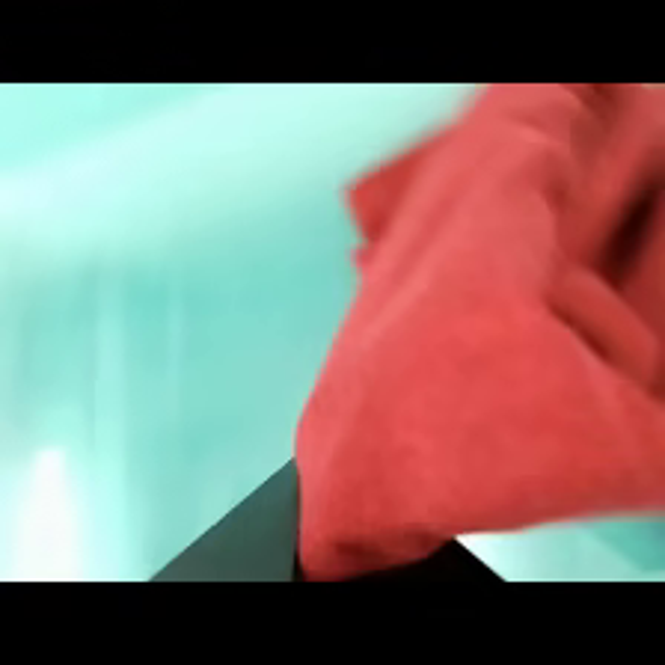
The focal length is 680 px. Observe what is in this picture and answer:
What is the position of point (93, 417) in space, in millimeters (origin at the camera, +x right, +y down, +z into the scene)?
(-145, 35, 504)

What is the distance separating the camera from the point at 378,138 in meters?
0.401

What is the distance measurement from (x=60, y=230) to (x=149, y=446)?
0.195 meters

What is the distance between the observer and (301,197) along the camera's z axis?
42.5 centimetres

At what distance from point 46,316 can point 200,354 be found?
0.159 m

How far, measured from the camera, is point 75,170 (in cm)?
53.2

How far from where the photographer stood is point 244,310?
0.443 m

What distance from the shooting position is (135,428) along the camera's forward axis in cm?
48.4

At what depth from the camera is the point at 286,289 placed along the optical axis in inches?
16.83

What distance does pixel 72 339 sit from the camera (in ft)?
1.714

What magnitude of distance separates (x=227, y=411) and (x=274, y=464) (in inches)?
1.99

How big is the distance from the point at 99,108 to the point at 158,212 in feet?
0.344

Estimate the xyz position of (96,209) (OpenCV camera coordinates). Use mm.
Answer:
(-147, -122, 520)

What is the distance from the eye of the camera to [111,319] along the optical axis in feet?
1.654

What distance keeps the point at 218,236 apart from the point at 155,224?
0.058 meters

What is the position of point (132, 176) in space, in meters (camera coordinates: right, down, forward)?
(-0.115, -0.142, 0.502)

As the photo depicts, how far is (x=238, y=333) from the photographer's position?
1.457 ft

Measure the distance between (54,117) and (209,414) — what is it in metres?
0.280
